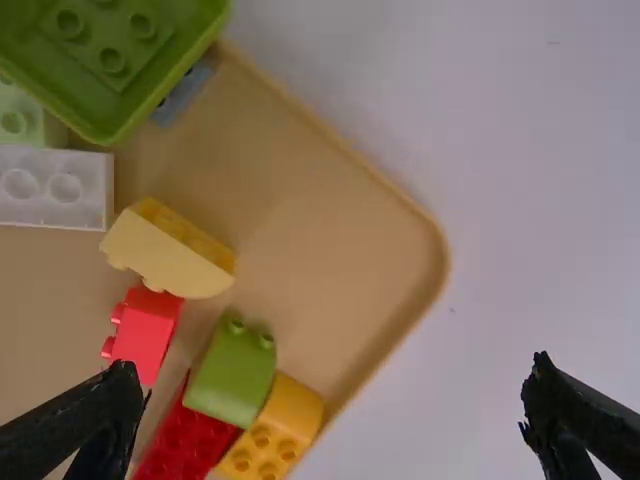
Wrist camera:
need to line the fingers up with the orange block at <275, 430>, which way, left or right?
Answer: left
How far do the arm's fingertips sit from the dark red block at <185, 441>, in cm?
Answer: 13.1 cm
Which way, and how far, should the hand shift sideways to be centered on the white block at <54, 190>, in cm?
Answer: 11.2 cm left
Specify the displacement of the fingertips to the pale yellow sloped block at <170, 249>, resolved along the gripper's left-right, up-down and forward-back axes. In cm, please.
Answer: 6.3 cm left, 0.3 cm up and 6.7 cm forward
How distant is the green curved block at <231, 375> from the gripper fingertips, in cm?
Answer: 9.7 cm
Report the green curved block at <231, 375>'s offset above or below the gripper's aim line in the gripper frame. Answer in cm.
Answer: 5.9 cm down
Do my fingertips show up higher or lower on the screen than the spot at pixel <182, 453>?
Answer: higher
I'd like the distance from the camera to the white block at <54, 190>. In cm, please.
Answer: 15.7 cm
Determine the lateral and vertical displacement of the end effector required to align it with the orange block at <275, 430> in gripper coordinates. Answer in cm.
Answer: 2.7 cm left and 9.7 cm down
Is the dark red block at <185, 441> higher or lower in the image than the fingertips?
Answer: lower
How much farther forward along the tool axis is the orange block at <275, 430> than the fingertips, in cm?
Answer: 6.4 cm
